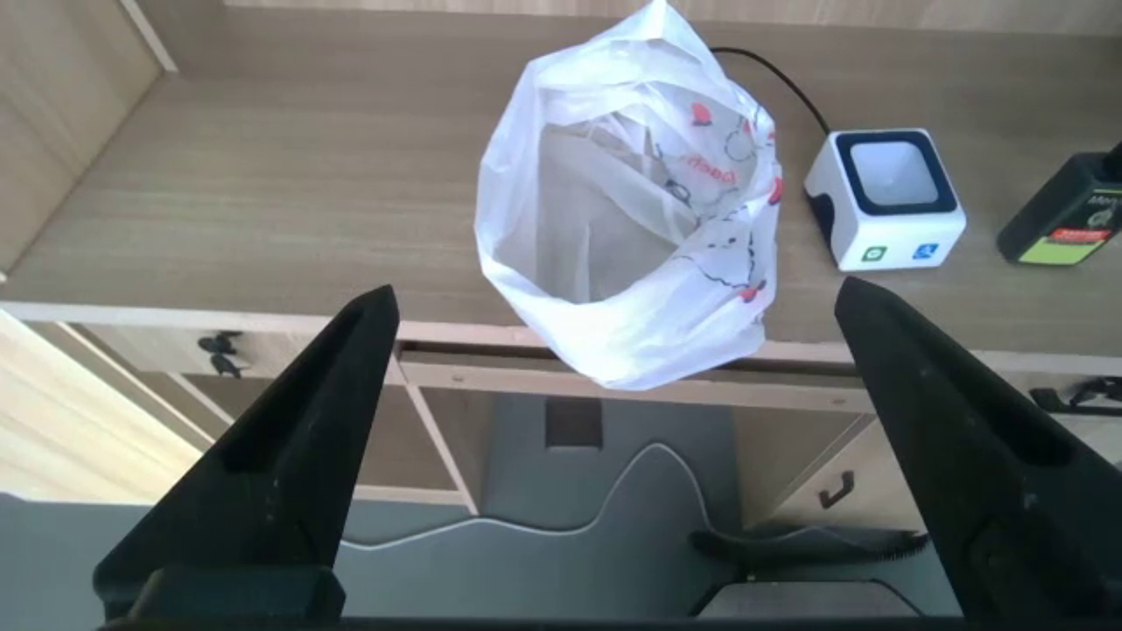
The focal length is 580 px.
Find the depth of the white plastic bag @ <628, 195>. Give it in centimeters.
53.8

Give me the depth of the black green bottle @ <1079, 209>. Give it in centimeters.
45.7

